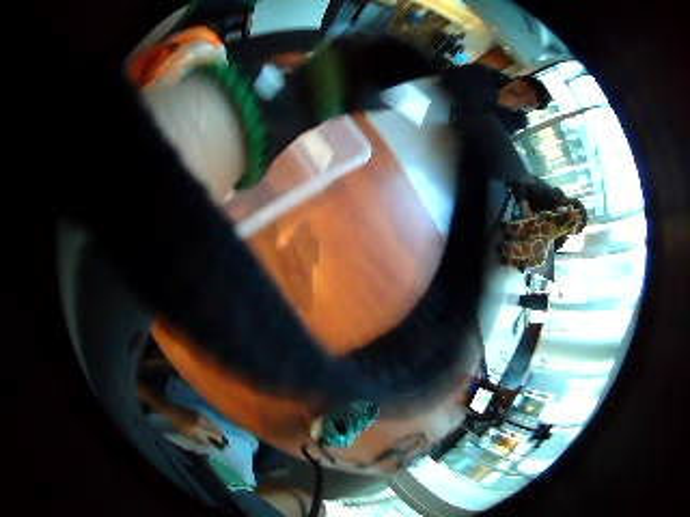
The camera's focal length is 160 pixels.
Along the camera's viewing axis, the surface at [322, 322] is 24.3 cm out.
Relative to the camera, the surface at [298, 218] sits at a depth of 24.6 cm.
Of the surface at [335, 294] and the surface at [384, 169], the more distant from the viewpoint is the surface at [384, 169].
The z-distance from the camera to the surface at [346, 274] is 26.5 cm.
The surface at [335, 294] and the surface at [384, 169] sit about 26.1 cm from each other.
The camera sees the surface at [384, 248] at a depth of 29.6 cm.
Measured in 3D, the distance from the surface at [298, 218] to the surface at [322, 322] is 16.8 cm.
